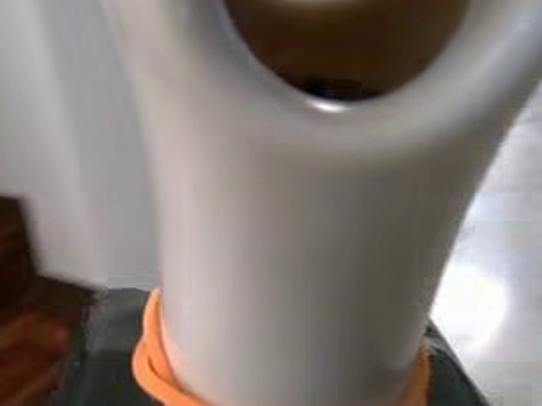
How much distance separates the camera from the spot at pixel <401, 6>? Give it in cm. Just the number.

6.5

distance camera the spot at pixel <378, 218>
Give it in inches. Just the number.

2.3

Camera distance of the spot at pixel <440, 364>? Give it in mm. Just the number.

72

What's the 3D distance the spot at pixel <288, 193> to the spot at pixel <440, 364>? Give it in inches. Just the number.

1.1

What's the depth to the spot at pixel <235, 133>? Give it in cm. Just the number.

5.7

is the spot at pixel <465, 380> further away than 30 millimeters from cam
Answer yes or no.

yes

